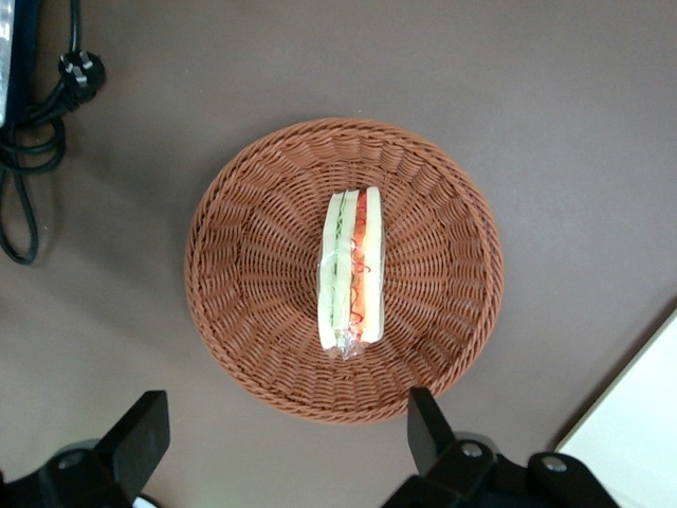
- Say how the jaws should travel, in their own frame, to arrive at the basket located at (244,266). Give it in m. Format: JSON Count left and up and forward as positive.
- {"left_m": 0.09, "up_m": 0.00, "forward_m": 0.27}
